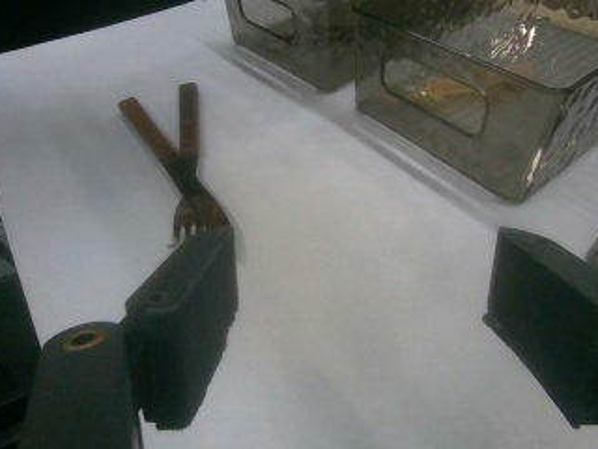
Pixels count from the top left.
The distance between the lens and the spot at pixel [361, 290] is two hundred nine millimetres.
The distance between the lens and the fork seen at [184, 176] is two hundred seventy-nine millimetres.
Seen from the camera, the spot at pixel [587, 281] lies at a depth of seventy-two millimetres.
